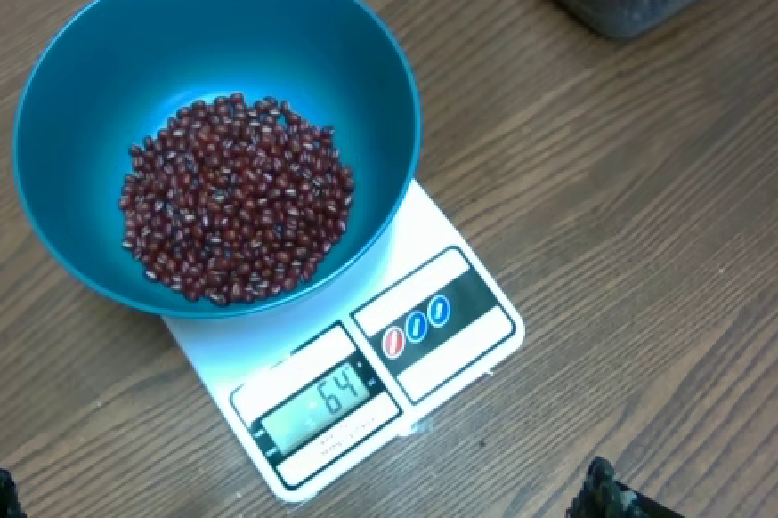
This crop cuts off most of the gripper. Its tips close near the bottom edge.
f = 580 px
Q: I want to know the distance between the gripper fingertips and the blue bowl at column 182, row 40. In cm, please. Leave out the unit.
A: 25.9
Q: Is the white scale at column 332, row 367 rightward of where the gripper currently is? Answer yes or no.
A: yes
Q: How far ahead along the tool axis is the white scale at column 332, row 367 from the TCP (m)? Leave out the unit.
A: 0.175
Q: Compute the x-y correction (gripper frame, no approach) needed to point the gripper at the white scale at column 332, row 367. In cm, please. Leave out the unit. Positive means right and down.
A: 1.4, 8.6
